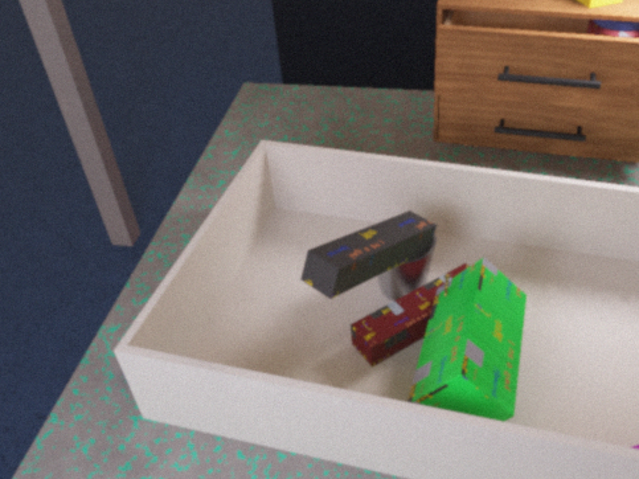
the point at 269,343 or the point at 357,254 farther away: the point at 269,343
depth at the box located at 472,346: 680 mm
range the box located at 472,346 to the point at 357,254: 157 mm
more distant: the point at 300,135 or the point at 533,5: the point at 300,135
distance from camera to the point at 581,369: 782 mm
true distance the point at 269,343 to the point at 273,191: 274 mm
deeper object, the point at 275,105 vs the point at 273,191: the point at 275,105
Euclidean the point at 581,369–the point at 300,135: 651 mm
